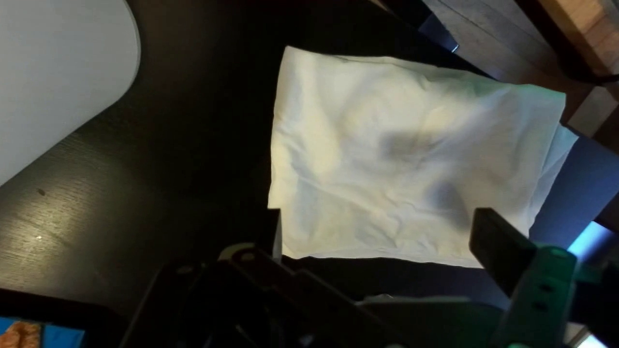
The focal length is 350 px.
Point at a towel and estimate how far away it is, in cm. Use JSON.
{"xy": [410, 160], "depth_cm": 44.0}
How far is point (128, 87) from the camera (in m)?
0.384
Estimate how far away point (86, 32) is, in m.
0.358
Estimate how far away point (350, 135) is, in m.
0.423
